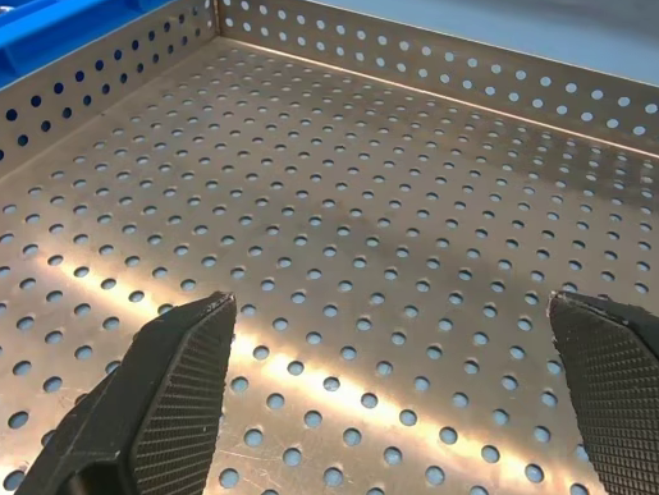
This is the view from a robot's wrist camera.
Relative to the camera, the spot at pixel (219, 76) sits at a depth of 0.368 m.
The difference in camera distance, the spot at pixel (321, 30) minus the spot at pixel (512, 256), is 0.107 m.
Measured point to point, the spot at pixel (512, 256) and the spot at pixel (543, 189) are 0.064 m apart.
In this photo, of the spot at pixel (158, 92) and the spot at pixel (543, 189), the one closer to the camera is the spot at pixel (543, 189).
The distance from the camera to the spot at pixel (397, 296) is 0.241 m.
